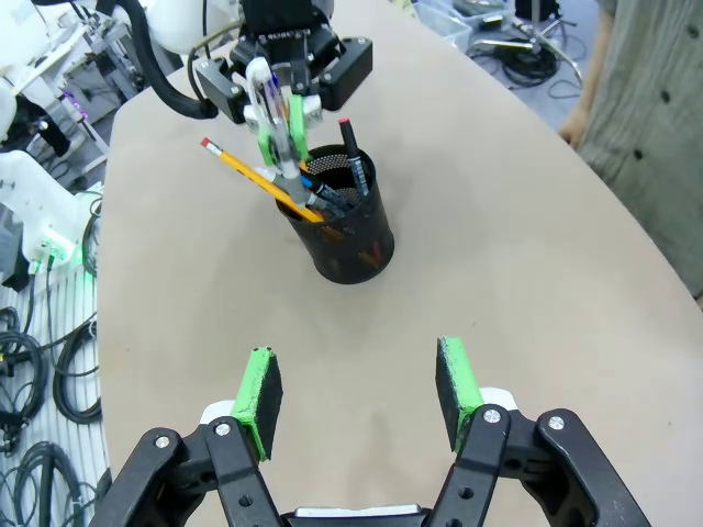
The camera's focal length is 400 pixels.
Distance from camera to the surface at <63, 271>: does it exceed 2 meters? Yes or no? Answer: no
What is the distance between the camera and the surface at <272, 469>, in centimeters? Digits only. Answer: 30
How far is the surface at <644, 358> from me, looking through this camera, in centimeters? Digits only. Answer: 27
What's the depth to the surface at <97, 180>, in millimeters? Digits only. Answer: 2058
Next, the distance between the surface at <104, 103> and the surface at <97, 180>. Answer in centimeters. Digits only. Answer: 85
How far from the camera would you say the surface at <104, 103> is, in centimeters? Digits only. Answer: 241
